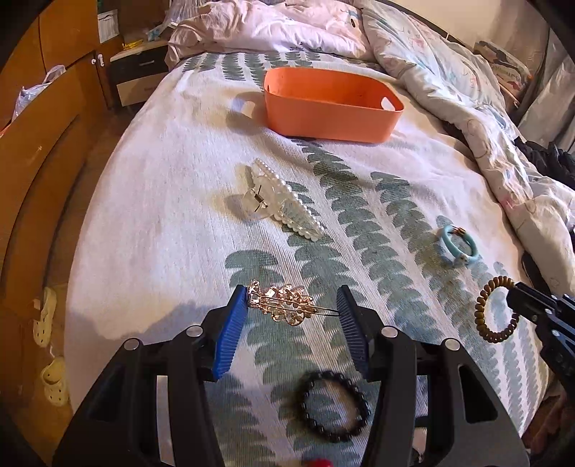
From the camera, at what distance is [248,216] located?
20.8 centimetres

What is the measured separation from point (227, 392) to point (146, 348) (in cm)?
9.7

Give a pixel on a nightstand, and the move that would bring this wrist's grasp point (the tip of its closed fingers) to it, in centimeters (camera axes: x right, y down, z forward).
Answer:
(137, 75), offset (-85.7, -92.9, 65.5)

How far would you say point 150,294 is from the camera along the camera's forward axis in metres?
0.153

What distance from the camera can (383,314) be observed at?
7.00 inches

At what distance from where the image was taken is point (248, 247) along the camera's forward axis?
0.196 m

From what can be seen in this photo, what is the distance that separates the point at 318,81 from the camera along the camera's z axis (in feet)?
1.037

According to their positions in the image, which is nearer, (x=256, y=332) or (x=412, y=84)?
(x=256, y=332)

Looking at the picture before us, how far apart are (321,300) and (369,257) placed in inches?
2.70

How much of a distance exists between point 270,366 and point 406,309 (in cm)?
13.4

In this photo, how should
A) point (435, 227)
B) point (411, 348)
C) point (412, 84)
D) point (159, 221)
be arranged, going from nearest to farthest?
point (411, 348) < point (159, 221) < point (435, 227) < point (412, 84)

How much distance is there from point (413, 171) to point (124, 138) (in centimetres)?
46.5

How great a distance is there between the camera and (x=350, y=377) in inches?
5.89

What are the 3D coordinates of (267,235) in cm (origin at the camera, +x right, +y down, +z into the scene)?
(-2.0, 0.1, 20.4)

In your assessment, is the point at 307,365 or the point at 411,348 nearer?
the point at 411,348

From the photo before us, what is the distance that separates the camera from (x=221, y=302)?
165mm

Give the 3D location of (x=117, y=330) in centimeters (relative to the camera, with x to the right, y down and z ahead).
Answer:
(-14.5, 8.1, 13.2)

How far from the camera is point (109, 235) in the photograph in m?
0.178
